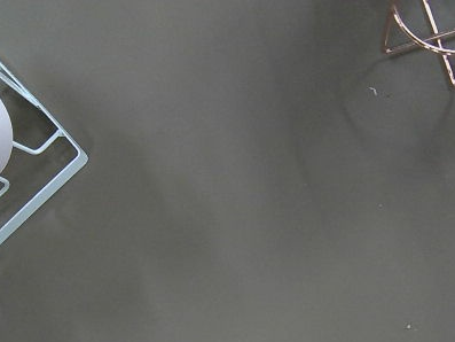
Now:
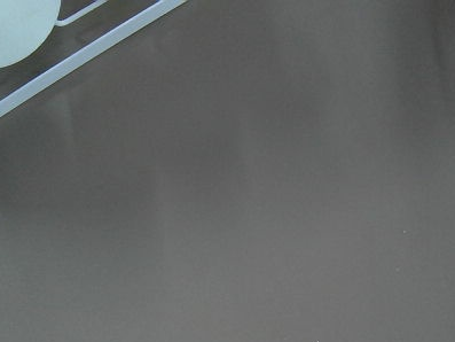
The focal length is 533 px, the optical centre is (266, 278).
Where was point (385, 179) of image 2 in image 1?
[278, 294]
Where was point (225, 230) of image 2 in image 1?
out of view
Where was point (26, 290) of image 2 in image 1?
out of view
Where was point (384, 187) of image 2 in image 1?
[279, 302]
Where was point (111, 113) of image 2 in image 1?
[30, 283]
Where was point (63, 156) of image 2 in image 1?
out of view
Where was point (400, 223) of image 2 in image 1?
[300, 331]
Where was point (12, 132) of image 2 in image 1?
out of view
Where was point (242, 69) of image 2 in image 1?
[134, 221]
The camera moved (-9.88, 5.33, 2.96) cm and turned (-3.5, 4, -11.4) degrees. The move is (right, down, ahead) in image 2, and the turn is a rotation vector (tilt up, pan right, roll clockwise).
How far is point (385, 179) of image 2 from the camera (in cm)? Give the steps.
Same point in image 1: (278, 294)
Lens distortion: small
Without the rotation = (278, 294) rotated by (3.5, -4, 11.4) degrees = (241, 260)
Shift in x = 241 - 385 = -144 px
Pixels from centre = 241 - 266 = -25 px
Depth = (focal length * move right - pixels from centre * move ahead) / shift = (533 * (-9.88) - (-25) * 2.96) / (-144) = (-5266.04 - (-74)) / (-144) = -5192.04 / (-144) = 36.1 cm
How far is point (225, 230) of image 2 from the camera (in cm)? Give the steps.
Same point in image 1: out of view, so can't triangulate
Estimated depth ~ 36.1 cm
